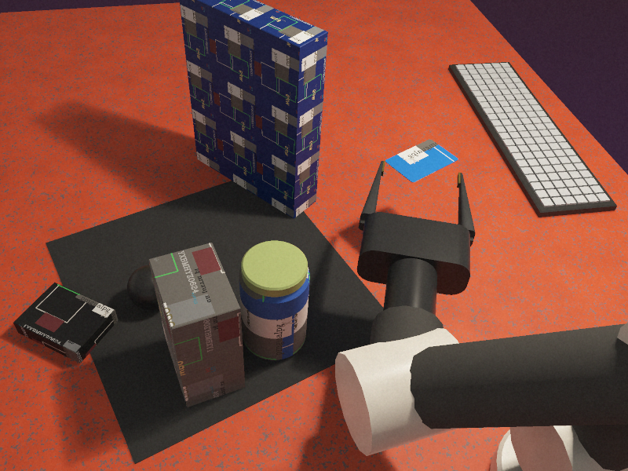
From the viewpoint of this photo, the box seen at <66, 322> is 73.5 centimetres away.
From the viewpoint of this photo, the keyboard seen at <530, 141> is 105.1 centimetres away.
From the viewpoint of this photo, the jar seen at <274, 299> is 65.3 centimetres away.
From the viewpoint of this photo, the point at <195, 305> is 60.2 centimetres away.
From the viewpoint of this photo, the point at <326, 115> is 110.6 centimetres away.
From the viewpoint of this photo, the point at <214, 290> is 61.7 centimetres away.
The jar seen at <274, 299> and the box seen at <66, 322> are 27.2 centimetres apart.
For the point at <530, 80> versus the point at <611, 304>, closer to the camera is the point at <611, 304>.
